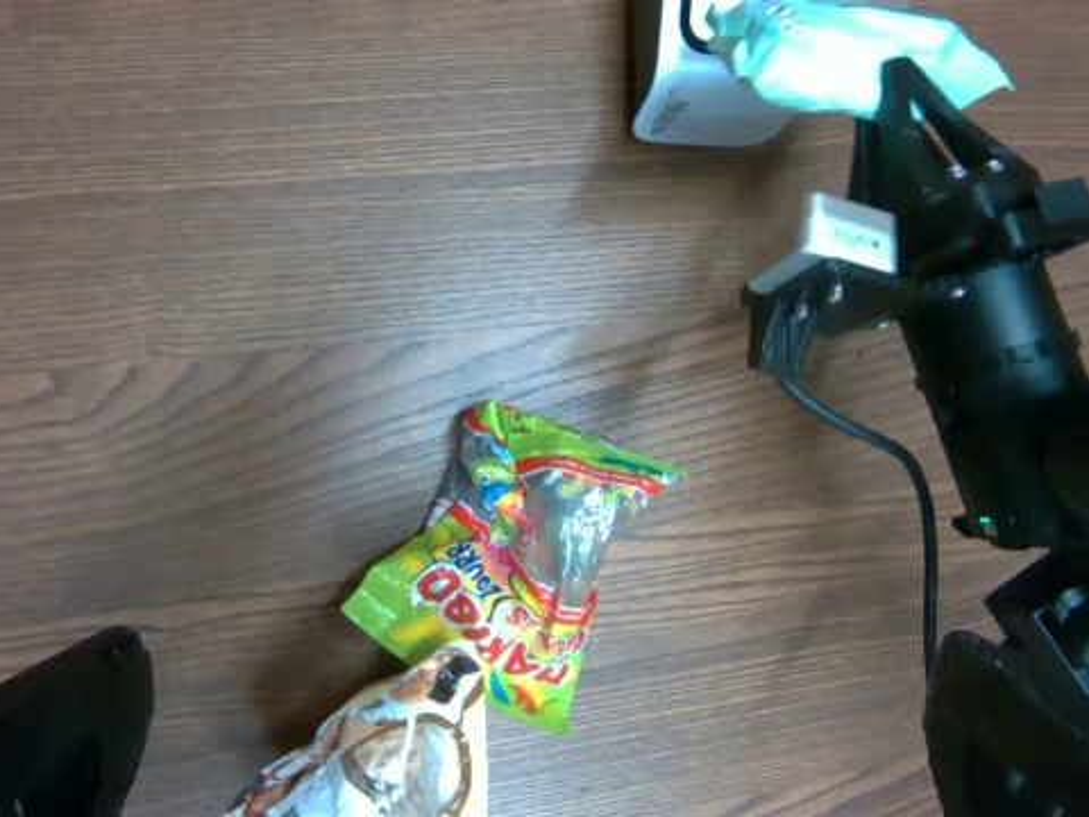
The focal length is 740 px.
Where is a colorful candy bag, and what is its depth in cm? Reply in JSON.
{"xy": [488, 579], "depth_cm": 36.8}
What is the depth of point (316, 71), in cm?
40.0
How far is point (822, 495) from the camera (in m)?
0.449
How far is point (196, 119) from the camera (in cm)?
38.7
